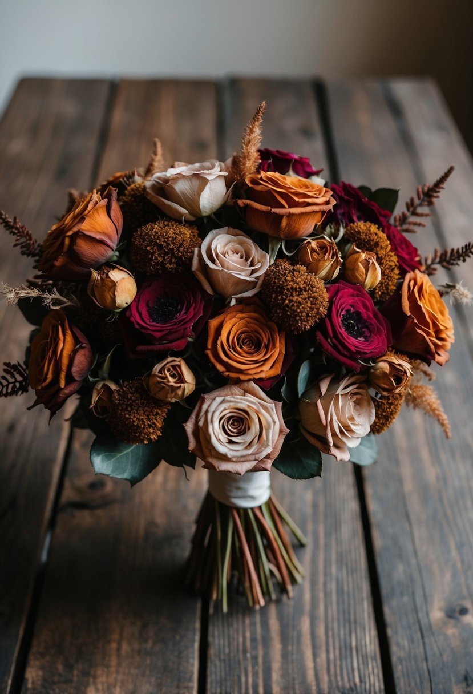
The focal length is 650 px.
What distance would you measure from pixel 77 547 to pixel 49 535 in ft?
0.14

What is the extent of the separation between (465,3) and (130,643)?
8.18ft

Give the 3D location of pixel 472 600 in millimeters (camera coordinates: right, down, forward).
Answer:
(285, 305, 787)

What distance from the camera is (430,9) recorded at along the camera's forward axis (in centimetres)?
248

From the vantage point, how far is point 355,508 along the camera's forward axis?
2.90 feet

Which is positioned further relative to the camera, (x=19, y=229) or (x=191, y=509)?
(x=191, y=509)

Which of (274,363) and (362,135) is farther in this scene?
(362,135)

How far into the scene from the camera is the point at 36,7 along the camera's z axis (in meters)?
2.34

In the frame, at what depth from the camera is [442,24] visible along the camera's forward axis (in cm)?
250

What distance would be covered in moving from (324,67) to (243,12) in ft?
1.29

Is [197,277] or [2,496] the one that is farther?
[2,496]

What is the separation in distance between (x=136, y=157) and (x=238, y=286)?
0.97 m

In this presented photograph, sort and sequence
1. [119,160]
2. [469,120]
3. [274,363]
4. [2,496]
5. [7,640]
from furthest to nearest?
1. [469,120]
2. [119,160]
3. [2,496]
4. [7,640]
5. [274,363]

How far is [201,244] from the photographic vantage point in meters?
0.59

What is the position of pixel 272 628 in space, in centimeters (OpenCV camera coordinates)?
(4, 33, 77)

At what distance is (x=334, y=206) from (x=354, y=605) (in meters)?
0.47

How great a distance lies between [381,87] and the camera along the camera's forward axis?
175cm

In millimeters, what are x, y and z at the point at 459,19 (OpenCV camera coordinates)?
(828, -1218, 2432)

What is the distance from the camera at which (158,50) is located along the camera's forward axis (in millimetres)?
2490

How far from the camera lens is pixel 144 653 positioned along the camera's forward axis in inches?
28.8

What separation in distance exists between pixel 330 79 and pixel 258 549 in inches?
90.4

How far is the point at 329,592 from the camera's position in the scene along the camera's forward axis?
80 cm

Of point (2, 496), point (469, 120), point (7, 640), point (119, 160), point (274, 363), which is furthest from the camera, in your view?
point (469, 120)
